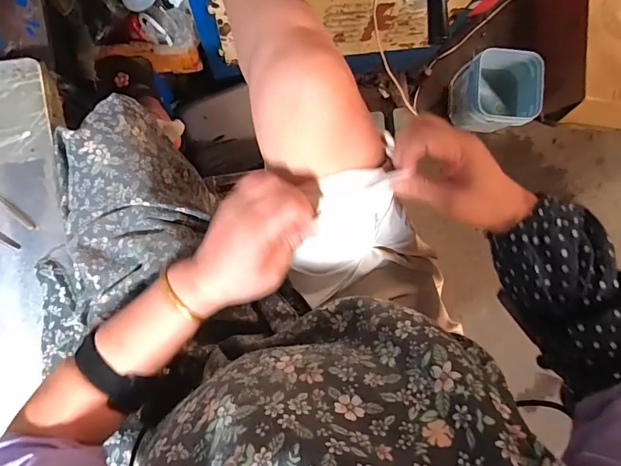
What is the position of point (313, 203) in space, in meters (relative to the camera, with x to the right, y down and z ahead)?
(0.003, -0.027, 0.378)

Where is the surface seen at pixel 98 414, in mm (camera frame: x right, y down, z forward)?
(-176, 151, 340)

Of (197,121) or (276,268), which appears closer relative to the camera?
(276,268)

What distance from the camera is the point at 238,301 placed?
14.07 inches

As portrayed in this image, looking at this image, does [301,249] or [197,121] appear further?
[197,121]

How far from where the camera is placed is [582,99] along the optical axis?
122.4 cm

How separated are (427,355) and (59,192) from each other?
1.545ft

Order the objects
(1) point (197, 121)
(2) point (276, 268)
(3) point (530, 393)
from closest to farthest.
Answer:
(2) point (276, 268)
(3) point (530, 393)
(1) point (197, 121)

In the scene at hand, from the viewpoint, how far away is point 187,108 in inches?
43.51

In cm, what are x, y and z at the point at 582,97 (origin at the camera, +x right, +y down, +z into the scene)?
(79.8, -39.7, 120.4)

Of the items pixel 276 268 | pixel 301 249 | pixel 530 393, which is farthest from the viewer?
pixel 530 393

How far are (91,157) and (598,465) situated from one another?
554mm

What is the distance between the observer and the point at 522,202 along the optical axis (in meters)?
0.37

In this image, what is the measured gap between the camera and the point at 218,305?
36.0 centimetres

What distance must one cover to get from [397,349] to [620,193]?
1699mm

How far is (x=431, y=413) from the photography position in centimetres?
25.8

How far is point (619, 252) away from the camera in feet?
5.61

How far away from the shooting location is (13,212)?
0.52 m

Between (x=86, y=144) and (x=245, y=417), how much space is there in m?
0.39

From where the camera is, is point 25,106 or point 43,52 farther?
point 43,52

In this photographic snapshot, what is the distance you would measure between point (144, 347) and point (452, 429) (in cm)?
25.4

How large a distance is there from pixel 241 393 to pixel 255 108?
26.4 centimetres

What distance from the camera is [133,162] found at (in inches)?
19.74
